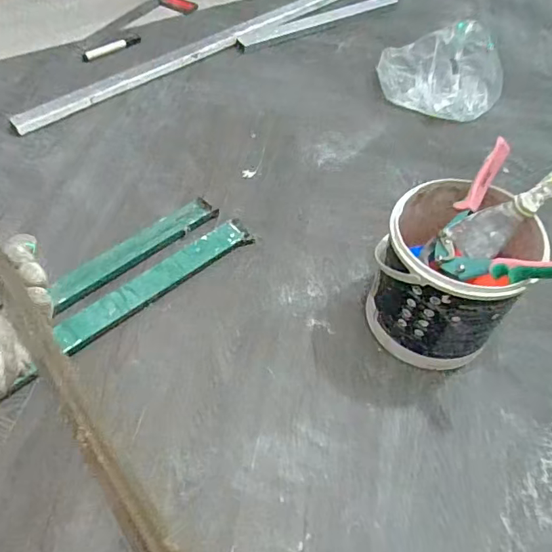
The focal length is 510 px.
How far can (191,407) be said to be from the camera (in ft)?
2.15

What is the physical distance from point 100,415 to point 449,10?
50.83 inches

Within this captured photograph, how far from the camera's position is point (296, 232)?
2.740ft

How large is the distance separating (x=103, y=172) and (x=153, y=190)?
0.10 metres

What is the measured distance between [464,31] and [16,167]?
3.047 feet

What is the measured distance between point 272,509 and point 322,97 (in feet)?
2.70

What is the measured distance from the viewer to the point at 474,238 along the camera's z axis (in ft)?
2.04

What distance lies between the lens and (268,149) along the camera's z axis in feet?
3.12

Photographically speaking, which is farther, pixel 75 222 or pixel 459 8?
pixel 459 8

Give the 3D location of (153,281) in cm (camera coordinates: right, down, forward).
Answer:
(-17.9, 0.8, 74.5)

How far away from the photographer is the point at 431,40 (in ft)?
3.56

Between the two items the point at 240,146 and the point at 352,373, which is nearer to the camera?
the point at 352,373

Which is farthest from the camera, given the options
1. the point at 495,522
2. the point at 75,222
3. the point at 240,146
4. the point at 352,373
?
the point at 240,146

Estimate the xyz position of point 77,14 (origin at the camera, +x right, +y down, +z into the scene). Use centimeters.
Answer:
(-49.8, -65.7, 127.3)

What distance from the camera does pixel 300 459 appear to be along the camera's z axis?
2.029 feet

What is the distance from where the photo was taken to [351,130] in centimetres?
102.5

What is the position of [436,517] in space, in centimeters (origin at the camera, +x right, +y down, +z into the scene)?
(18.4, 27.7, 58.7)

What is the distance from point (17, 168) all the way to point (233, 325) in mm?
509

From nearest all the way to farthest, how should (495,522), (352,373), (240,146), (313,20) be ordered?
(495,522), (352,373), (240,146), (313,20)

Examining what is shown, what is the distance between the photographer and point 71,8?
1295 millimetres

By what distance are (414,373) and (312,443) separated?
0.576ft

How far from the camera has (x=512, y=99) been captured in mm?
1101

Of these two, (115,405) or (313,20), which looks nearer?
(115,405)
